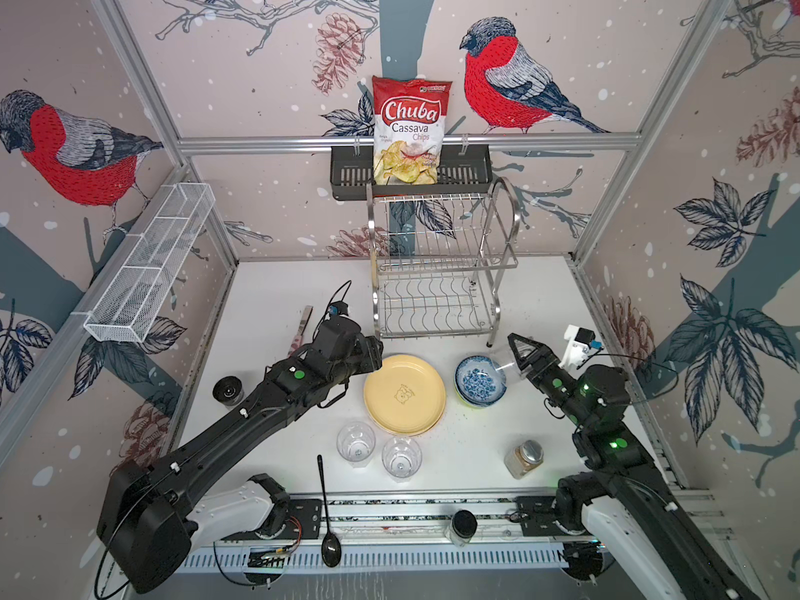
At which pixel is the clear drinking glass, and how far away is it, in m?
(356, 442), 0.845 m
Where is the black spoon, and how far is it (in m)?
(332, 553), 0.708 m
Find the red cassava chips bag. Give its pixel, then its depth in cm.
(410, 114), 84.2 cm
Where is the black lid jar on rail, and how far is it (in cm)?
(464, 525), 65.2 cm
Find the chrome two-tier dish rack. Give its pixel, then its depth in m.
(440, 274), 1.119 m
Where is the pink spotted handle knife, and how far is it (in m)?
(306, 315), 1.077 m
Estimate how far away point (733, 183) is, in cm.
70.1
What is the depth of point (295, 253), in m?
1.261
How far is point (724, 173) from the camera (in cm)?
72.2
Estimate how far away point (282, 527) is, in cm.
72.0
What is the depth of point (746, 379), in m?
0.686
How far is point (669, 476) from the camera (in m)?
0.811
